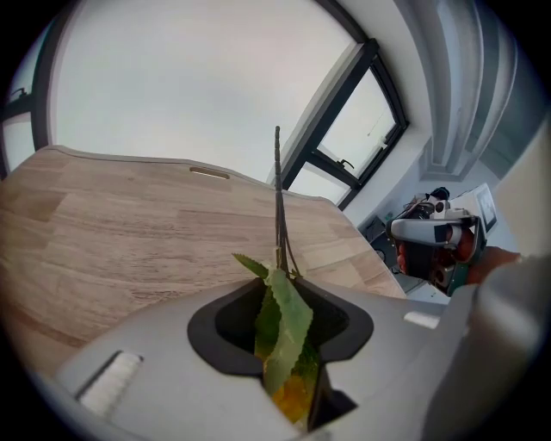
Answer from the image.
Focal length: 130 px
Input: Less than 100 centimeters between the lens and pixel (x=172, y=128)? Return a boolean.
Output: True
